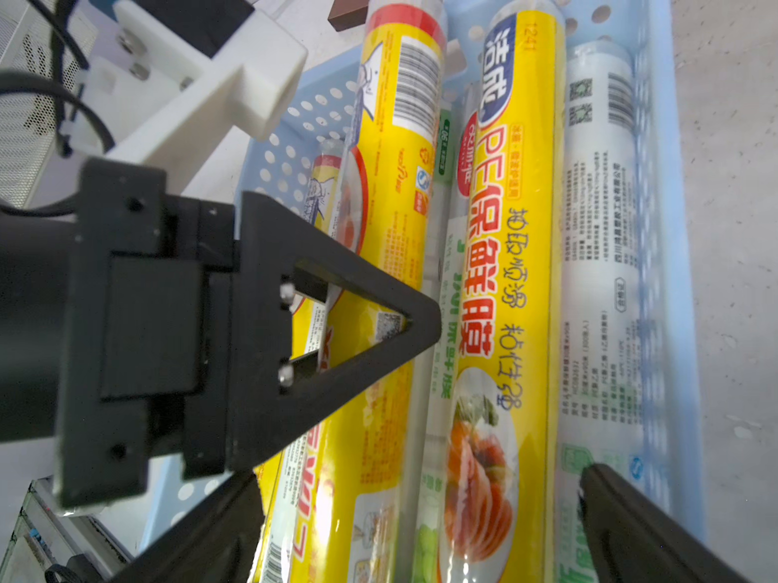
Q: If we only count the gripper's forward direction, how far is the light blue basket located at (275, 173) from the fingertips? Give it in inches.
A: Roughly 8.4 inches.
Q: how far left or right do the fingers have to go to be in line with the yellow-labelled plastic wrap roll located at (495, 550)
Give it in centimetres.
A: 2.4 centimetres right, approximately.
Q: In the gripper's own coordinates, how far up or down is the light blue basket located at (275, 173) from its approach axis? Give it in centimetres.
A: You'd move 4.8 centimetres up.
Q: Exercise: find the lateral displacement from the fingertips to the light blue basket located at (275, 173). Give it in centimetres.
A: Approximately 11.4 centimetres left.
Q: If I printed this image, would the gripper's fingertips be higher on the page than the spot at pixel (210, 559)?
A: Yes.
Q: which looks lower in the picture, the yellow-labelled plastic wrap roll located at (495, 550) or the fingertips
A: In the picture, the yellow-labelled plastic wrap roll located at (495, 550) appears lower than the fingertips.
